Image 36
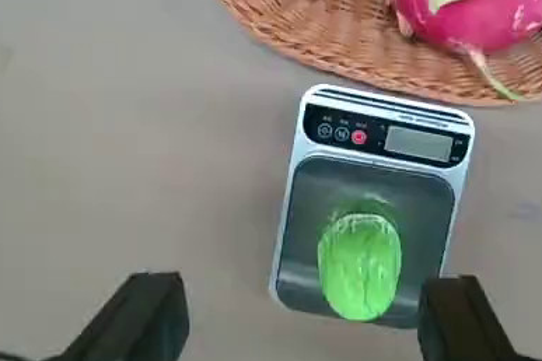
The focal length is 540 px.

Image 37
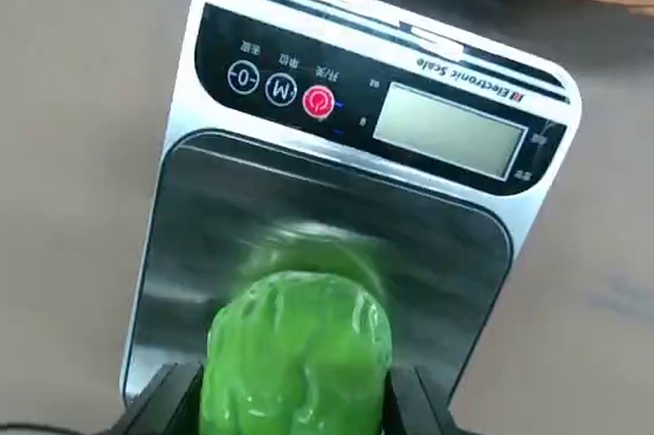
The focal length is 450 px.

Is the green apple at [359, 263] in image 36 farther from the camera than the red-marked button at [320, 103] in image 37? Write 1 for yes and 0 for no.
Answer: 1
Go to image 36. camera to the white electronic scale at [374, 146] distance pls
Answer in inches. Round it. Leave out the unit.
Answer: 18
